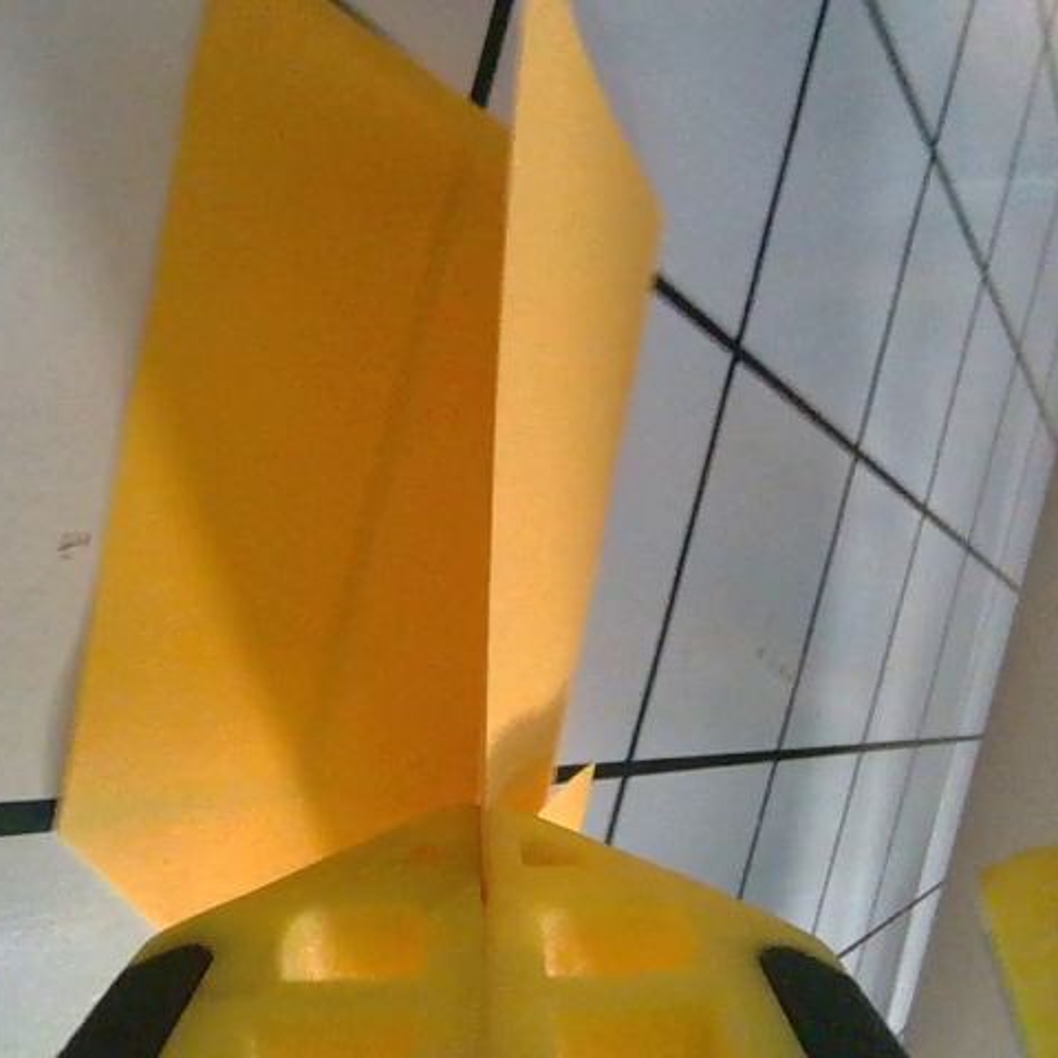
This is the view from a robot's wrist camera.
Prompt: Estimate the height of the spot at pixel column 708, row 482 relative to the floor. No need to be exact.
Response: It's 0.00 m up.

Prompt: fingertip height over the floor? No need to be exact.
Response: The tips are 0.04 m up.

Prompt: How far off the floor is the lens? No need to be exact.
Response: The camera is at 0.09 m.

